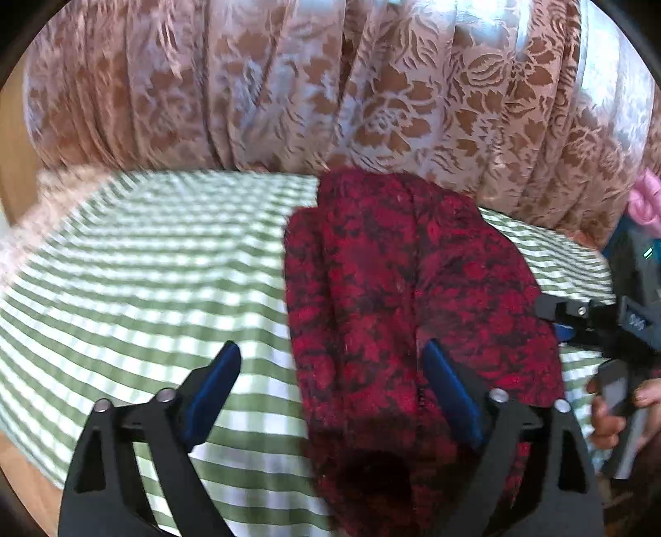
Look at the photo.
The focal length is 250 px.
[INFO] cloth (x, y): x=145, y=281
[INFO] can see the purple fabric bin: no
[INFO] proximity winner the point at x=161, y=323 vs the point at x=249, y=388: the point at x=249, y=388
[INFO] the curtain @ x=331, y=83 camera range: 14 inches
